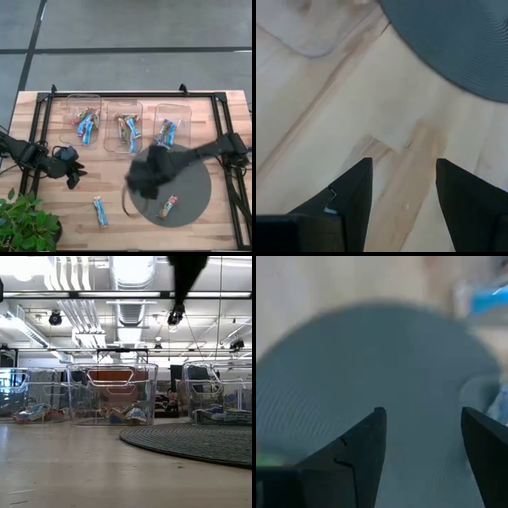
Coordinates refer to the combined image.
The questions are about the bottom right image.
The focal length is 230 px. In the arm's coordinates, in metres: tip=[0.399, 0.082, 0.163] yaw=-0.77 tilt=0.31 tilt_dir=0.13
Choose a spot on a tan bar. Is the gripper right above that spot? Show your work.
Tan bar: pixel (260, 456)
Where the gripper would land: (388, 380)
Error right in the picture ≈ -0.145 m
Error up in the picture ≈ -0.082 m
Picture right, in the arm's axes = (cos(yaw), sin(yaw)) = (cos(-0.77), sin(-0.77)) = (0.718, -0.696)
Picture up, in the arm's axes = (-sin(yaw), cos(yaw)) = (0.696, 0.718)
Move = error right * picture right + error up * picture up = -0.145 * (0.718, -0.696) + (-0.082) * (0.696, 0.718) = (-0.161, 0.042) m
Target = tip + move = (0.399, 0.082) + (-0.161, 0.042) = (0.238, 0.124) m
Distance to move = sqrt((-0.161)^2 + 0.042^2) = 0.166 m
Lined up (within 0.02 m)? 0.166 >= 0.02, so no
